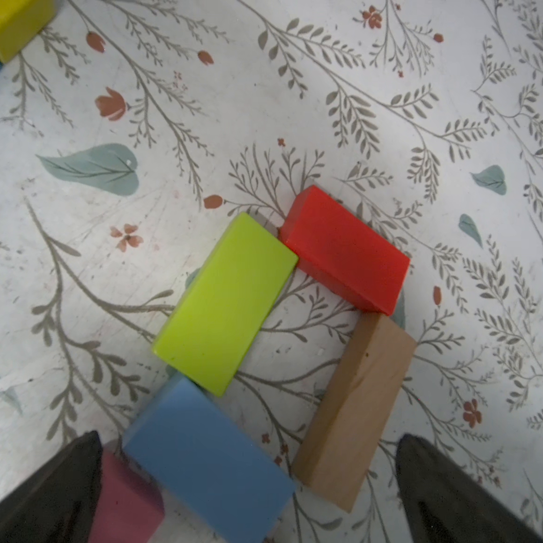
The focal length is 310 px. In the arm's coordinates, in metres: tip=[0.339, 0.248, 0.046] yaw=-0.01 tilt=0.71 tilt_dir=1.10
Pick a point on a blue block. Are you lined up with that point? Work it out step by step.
Blue block: at (188, 445)
Where the gripper would land if lowered straight down: (236, 432)
Gap right in the picture ≈ -0.017 m
Gap up in the picture ≈ -0.002 m
Picture right, in the arm's axes = (cos(yaw), sin(yaw)) = (cos(-0.01), sin(-0.01)) = (1.000, -0.010)
Picture up, in the arm's axes = (-sin(yaw), cos(yaw)) = (0.010, 1.000)
Move = gap right * picture right + gap up * picture up = -0.017 * (1.000, -0.010) + (-0.002) * (0.010, 1.000) = (-0.017, -0.002) m
New position = tip + move = (0.339, 0.248) + (-0.017, -0.002) = (0.322, 0.246) m
Length of the move = sqrt((-0.017)^2 + (-0.002)^2) = 0.017 m
Lined up (within 0.02 m)? 0.017 < 0.02, so yes
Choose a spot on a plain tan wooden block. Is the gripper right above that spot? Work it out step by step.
Plain tan wooden block: at (337, 450)
Where the gripper would land if lowered straight down: (236, 432)
Gap right in the picture ≈ 0.044 m
Gap up in the picture ≈ -0.011 m
Picture right, in the arm's axes = (cos(yaw), sin(yaw)) = (cos(-0.01), sin(-0.01)) = (1.000, -0.010)
Picture up, in the arm's axes = (-sin(yaw), cos(yaw)) = (0.010, 1.000)
Move = gap right * picture right + gap up * picture up = 0.044 * (1.000, -0.010) + (-0.011) * (0.010, 1.000) = (0.044, -0.011) m
New position = tip + move = (0.339, 0.248) + (0.044, -0.011) = (0.383, 0.237) m
Length of the move = sqrt(0.044^2 + (-0.011)^2) = 0.045 m
Lined up (within 0.02 m)? 0.045 >= 0.02, so no
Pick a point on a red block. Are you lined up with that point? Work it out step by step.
Red block: at (346, 255)
Where the gripper would land if lowered straight down: (236, 432)
Gap right in the picture ≈ 0.048 m
Gap up in the picture ≈ 0.065 m
Picture right, in the arm's axes = (cos(yaw), sin(yaw)) = (cos(-0.01), sin(-0.01)) = (1.000, -0.010)
Picture up, in the arm's axes = (-sin(yaw), cos(yaw)) = (0.010, 1.000)
Move = gap right * picture right + gap up * picture up = 0.048 * (1.000, -0.010) + 0.065 * (0.010, 1.000) = (0.049, 0.065) m
New position = tip + move = (0.339, 0.248) + (0.049, 0.065) = (0.388, 0.313) m
Length of the move = sqrt(0.049^2 + 0.065^2) = 0.081 m
Lined up (within 0.02 m)? 0.081 >= 0.02, so no
